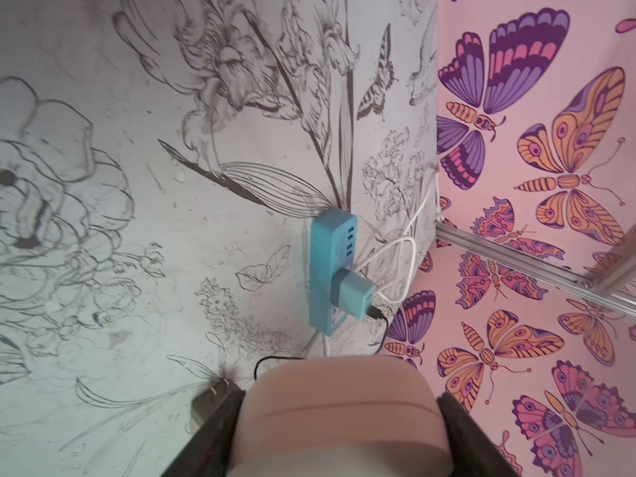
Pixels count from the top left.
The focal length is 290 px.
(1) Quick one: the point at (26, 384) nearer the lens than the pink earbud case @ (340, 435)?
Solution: No.
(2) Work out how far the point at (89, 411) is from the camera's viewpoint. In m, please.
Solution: Approx. 0.201m.
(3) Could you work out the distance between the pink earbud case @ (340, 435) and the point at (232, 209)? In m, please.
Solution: Approx. 0.192m.
